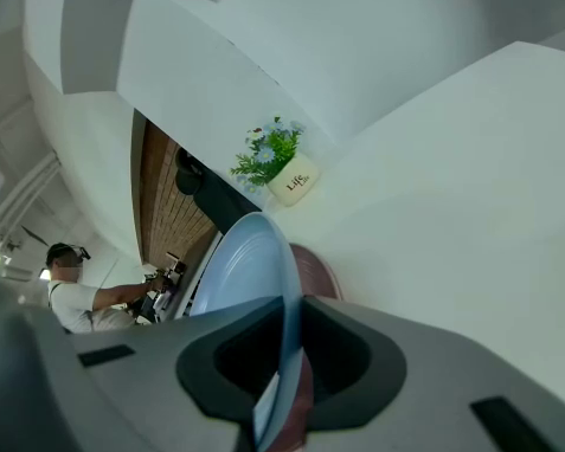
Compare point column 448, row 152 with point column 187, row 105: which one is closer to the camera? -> The nearer one is point column 448, row 152.
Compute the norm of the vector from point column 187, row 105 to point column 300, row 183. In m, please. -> ~0.420 meters
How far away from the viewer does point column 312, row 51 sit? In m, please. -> About 0.265 meters from the camera.
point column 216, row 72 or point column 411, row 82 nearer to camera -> Point column 411, row 82, it seems.
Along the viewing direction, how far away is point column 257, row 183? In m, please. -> I'd say 0.350 meters.
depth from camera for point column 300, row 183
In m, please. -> It's roughly 0.382 meters from the lens.
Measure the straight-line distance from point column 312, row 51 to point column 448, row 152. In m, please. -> Straight line: 0.325 meters.
